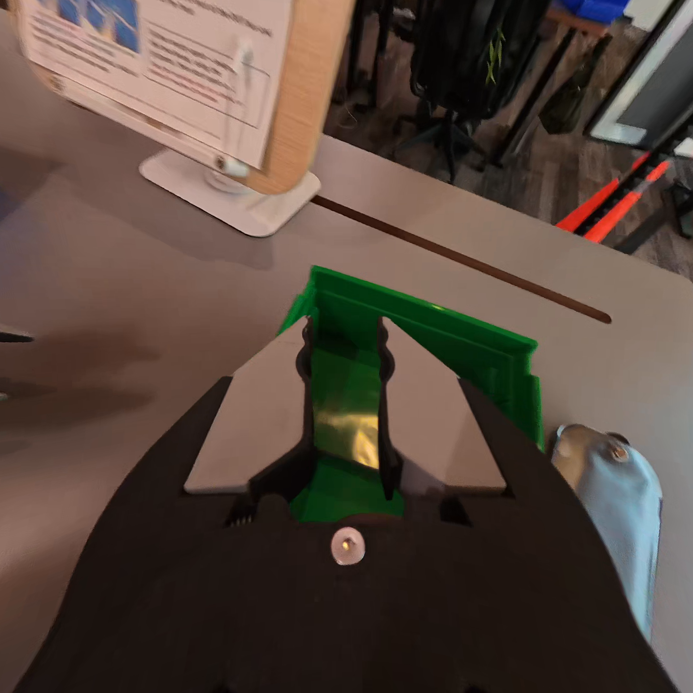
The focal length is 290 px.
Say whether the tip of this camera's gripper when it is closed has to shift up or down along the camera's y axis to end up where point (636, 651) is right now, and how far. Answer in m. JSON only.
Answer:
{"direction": "down", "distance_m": 0.058}

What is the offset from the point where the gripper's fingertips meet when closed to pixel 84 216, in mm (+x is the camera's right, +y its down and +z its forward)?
(-337, -153, 222)

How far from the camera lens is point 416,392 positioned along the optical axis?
3.49 inches

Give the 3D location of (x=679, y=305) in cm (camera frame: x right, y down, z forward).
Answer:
(52.7, -6.5, 46.0)

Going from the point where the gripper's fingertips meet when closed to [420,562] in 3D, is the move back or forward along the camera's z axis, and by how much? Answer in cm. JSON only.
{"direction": "back", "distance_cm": 10.5}

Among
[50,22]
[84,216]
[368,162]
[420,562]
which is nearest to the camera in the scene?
[420,562]

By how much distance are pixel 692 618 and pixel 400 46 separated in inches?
144.26

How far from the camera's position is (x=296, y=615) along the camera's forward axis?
4.2 centimetres

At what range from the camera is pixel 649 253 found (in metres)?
1.782

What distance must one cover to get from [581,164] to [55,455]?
3140mm

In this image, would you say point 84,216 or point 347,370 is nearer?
point 347,370

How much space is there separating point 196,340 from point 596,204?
1.825 m

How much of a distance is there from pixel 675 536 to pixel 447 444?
1.376 feet

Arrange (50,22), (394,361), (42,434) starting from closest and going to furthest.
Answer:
(394,361), (42,434), (50,22)

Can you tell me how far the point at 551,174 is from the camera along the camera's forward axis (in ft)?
6.681

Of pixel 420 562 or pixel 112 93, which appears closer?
pixel 420 562

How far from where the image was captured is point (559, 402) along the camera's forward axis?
0.350 meters

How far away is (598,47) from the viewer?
1394 mm

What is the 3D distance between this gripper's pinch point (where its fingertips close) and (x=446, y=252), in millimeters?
348

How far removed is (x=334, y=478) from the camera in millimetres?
275

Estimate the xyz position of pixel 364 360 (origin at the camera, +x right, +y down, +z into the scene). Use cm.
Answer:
(2.0, 1.6, 33.6)

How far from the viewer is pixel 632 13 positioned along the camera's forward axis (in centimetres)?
376.4

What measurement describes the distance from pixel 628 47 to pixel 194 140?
590.5 centimetres

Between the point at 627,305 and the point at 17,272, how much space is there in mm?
806

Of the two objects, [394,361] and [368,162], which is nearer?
[394,361]

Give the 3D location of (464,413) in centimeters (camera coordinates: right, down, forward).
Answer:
(3.3, 1.9, 8.1)

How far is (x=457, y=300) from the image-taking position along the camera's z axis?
1.314 feet
